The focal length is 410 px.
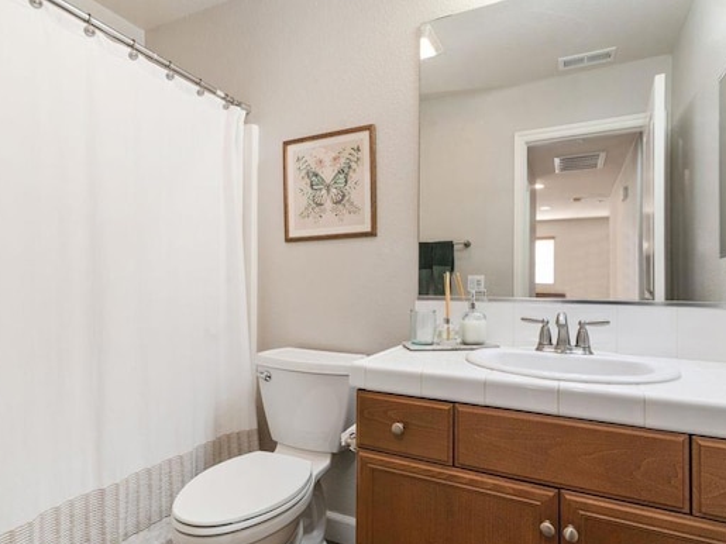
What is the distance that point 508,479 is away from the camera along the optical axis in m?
0.96

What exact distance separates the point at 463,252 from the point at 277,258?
0.89m

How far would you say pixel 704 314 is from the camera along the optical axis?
4.03ft

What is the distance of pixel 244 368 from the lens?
6.04 feet

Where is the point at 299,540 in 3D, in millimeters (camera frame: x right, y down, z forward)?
(-222, 940, 1415)

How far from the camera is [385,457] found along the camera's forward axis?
3.64 feet

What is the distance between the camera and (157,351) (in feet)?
4.94

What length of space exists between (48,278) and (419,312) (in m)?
1.17

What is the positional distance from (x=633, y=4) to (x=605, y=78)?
24cm

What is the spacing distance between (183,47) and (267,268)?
4.44ft

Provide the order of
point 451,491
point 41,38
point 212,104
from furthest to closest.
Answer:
point 212,104, point 41,38, point 451,491

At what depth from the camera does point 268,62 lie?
200cm

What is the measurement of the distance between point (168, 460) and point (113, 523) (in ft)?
0.80

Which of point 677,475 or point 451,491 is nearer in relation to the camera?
point 677,475

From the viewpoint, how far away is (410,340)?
1497mm

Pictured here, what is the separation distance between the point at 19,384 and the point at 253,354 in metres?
0.92

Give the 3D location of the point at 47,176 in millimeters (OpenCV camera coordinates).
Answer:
(-933, -280, 1212)

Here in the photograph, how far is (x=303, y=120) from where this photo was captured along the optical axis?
1.91 meters

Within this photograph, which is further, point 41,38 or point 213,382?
point 213,382

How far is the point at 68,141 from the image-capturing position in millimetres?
1269

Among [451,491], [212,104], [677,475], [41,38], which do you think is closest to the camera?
[677,475]

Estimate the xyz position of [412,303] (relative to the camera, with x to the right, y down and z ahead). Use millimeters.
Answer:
(200, 130, 1660)
